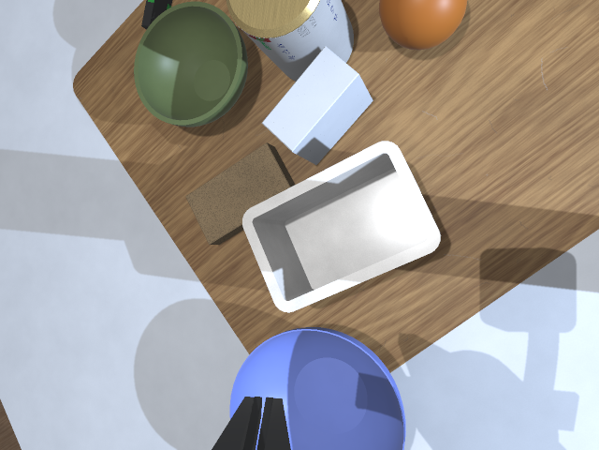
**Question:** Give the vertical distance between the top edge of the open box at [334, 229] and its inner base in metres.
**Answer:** 0.07

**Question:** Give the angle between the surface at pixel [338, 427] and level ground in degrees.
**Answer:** 0

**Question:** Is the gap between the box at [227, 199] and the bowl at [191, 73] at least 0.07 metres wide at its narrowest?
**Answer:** Nope.

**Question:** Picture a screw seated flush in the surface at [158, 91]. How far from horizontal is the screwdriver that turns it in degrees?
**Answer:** 27

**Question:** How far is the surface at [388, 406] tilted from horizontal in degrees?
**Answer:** 48

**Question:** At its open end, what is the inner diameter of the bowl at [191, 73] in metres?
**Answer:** 0.10

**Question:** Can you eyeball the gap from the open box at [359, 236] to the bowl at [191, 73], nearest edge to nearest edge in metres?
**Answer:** 0.10

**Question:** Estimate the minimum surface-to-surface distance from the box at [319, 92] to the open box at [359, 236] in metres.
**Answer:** 0.03

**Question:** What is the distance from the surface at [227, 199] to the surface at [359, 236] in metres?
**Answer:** 0.12

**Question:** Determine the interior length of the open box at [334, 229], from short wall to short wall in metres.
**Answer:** 0.11

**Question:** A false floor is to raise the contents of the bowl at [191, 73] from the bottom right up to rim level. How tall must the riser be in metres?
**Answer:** 0.05

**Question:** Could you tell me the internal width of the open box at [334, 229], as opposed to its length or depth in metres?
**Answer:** 0.07

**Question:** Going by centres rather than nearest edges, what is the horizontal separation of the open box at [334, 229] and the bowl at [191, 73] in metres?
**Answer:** 0.21

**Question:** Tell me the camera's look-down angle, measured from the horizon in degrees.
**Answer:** 72

